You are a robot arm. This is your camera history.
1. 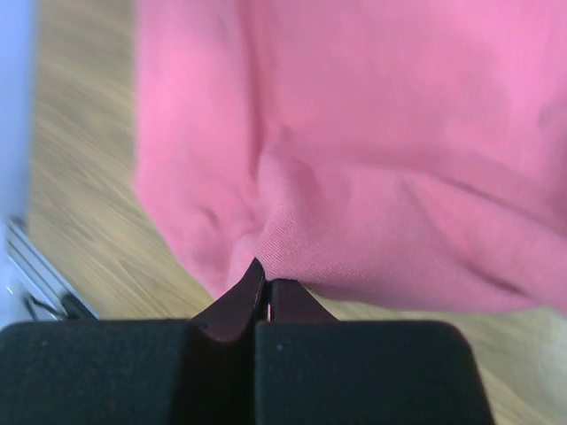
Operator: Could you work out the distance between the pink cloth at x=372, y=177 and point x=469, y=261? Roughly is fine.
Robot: Around 3 in.
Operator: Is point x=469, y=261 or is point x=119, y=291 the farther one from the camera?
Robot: The farther one is point x=119, y=291.
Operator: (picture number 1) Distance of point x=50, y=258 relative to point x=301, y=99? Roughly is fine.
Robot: Close to 18 in.
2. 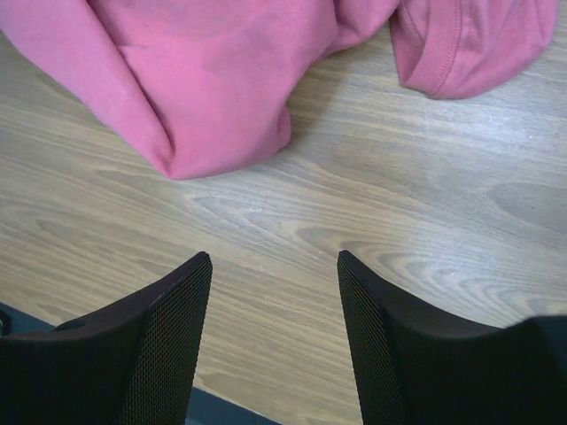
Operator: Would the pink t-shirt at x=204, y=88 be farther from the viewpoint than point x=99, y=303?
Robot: no
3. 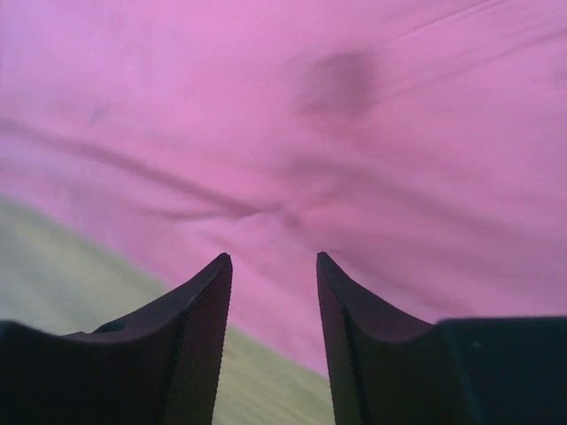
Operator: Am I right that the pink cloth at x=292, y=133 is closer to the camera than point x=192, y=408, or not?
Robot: no
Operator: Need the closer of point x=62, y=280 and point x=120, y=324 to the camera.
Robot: That would be point x=120, y=324.
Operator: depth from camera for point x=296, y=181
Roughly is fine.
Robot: Estimated at 9 in.
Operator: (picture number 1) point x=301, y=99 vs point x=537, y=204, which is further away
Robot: Point x=301, y=99 sits farther back.
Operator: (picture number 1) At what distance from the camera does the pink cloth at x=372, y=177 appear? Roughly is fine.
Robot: I'd estimate 8 in.
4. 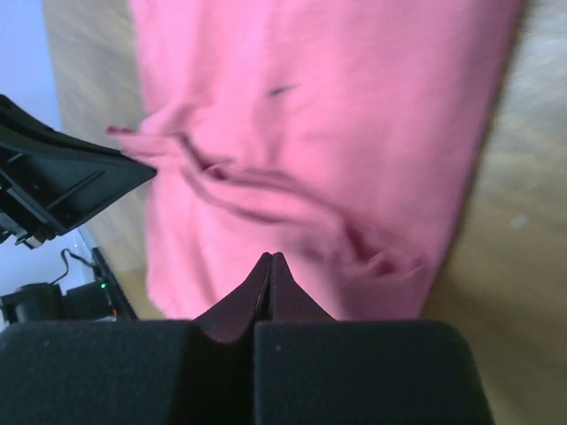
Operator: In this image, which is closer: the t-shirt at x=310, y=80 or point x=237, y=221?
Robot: the t-shirt at x=310, y=80
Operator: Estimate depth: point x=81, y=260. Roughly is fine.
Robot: It's roughly 22 in from the lens.
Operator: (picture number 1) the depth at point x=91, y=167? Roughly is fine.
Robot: The camera is 16 in from point x=91, y=167.
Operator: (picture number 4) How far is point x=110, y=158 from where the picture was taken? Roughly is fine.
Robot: I'd say 10 in.
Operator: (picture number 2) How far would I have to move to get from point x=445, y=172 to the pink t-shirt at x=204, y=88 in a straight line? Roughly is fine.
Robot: Straight line: 7 in.
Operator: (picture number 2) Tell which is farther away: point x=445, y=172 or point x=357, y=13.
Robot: The more distant is point x=445, y=172.
